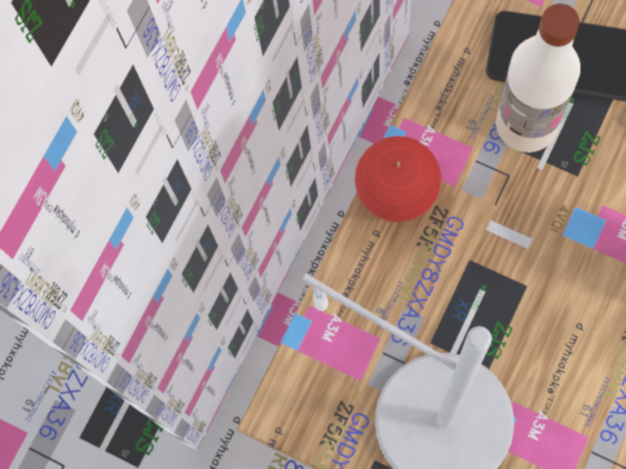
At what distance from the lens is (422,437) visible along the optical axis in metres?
1.13

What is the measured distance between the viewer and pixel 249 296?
1.81m

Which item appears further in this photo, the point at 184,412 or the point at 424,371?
the point at 184,412

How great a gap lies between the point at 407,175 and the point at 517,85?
0.13 metres

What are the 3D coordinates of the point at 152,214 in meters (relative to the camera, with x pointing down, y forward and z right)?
(-0.019, 1.188, -0.153)

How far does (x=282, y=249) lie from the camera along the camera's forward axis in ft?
6.20

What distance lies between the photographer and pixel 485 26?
124.9 cm

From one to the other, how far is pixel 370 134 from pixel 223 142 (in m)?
0.79

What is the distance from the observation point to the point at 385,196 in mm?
1139

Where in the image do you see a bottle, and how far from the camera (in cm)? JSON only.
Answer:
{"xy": [540, 82], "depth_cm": 106.4}

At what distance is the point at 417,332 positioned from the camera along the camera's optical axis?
3.837 feet

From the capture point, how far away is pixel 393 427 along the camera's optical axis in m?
1.13

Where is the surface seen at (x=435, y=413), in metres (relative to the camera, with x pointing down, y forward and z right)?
(0.162, 1.135, 0.111)

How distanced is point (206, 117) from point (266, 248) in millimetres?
572

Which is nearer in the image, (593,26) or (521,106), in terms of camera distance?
(521,106)

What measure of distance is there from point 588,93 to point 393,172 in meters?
0.23

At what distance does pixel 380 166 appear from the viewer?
113.9 centimetres

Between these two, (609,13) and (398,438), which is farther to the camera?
(609,13)
